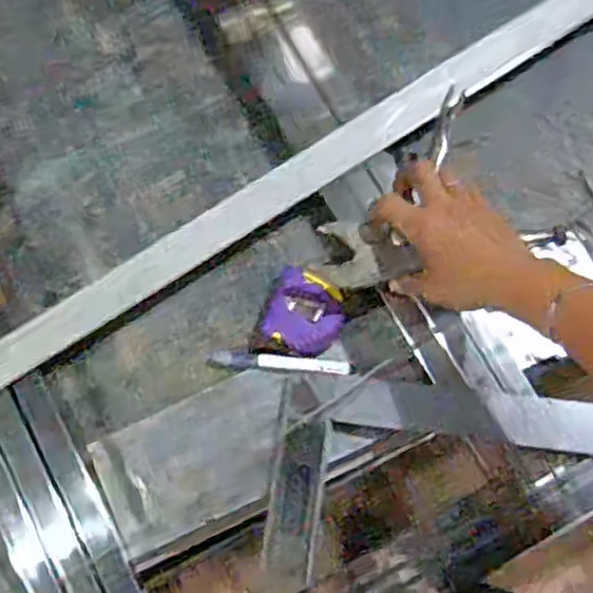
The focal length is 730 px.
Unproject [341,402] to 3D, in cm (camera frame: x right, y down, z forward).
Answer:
(4.2, 9.8, 65.8)

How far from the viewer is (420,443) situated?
650mm

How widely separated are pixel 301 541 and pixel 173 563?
112 mm

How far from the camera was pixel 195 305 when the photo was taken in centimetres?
68.9

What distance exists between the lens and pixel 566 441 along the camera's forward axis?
2.075 ft

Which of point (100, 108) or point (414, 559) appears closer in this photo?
point (414, 559)

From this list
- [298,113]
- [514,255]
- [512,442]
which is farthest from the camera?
[298,113]

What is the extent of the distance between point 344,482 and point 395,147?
312mm

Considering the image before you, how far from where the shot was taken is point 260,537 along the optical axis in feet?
2.060

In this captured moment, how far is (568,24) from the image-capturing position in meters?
0.758

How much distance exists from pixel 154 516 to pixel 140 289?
0.210 metres

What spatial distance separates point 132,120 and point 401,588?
1.717 feet

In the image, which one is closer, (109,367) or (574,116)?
(109,367)

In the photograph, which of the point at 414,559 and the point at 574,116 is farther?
the point at 574,116

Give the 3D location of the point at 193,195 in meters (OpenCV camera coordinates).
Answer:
(-0.102, -0.100, 0.731)

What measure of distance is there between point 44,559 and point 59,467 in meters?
0.076

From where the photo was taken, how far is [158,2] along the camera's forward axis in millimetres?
790

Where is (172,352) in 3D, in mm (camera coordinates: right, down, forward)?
(-115, 54, 682)

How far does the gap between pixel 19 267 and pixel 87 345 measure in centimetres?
10.1

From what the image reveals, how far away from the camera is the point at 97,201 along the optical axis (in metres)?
0.728

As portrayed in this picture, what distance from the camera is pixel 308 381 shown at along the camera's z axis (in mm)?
659

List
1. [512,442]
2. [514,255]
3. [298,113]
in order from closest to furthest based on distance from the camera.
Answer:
[514,255], [512,442], [298,113]

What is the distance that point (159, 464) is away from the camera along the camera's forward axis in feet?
2.157
